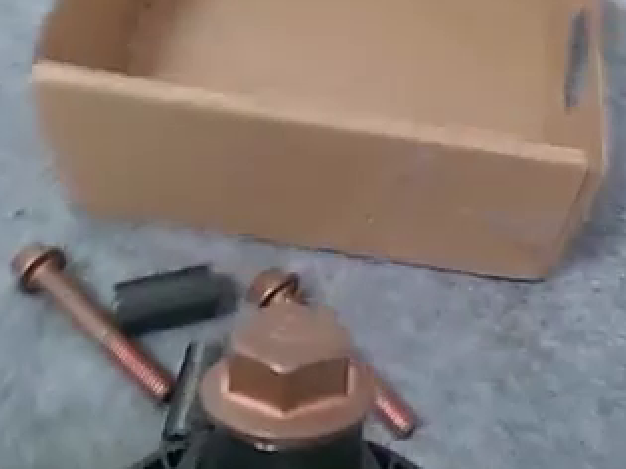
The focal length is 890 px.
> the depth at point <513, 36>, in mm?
Roughly 419 millimetres.
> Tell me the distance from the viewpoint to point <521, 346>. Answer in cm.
Roughly 32.1 centimetres.
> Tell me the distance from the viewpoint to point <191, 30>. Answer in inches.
Roughly 16.3 inches.
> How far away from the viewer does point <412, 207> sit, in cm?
Roughly 31.2 centimetres.
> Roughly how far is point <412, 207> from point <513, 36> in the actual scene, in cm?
Roughly 14.7 centimetres.
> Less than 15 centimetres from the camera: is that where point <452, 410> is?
No.
